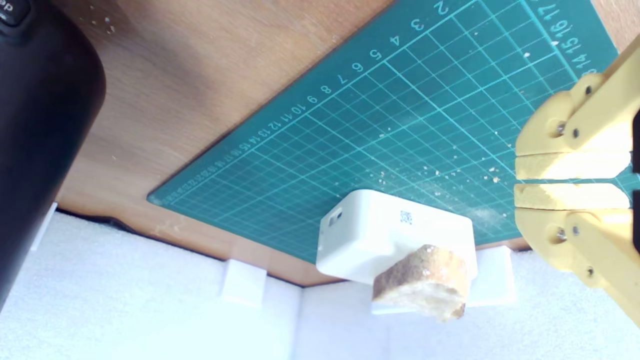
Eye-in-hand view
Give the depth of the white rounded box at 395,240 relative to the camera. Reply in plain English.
33.9 cm, roughly.
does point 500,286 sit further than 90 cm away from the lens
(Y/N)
N.
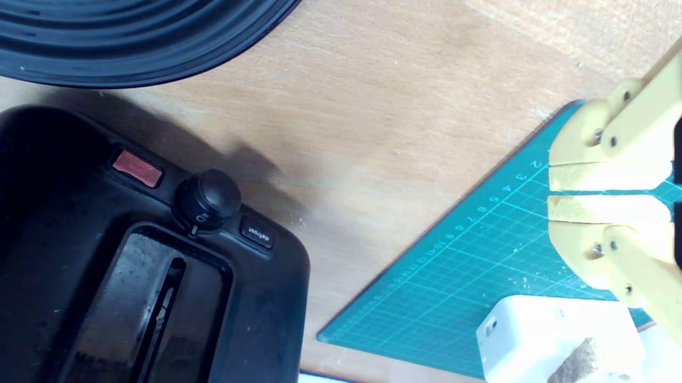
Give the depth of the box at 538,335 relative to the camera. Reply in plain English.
38.8 cm, roughly.
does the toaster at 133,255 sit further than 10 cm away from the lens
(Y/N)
Y.
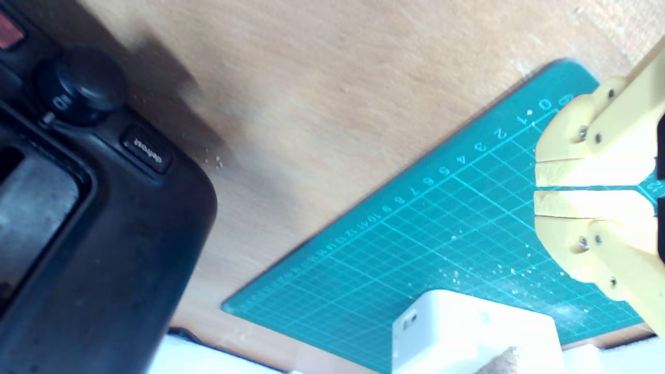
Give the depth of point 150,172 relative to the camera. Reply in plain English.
20.8 cm, roughly.
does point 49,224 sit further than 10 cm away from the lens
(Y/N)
Y.
